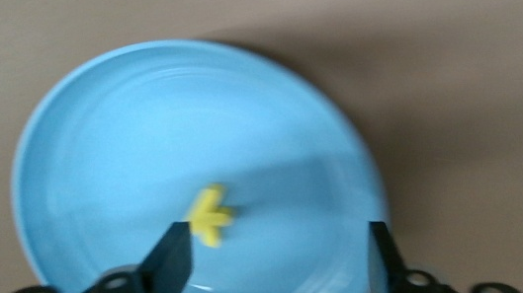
**Relative to where the hand is now, is the blue plate at (183, 108) left or right? Return JSON.**
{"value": "left"}

**Please estimate how far the blue plate at (183, 108) lies ahead of the gripper tips along its pointing axis. (in centimeters) Return JSON.**
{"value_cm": 4.8}

**Should the gripper go up or down in the onboard camera view so it's aimed squarely at the blue plate at (183, 108)? Return JSON.**
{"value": "up"}

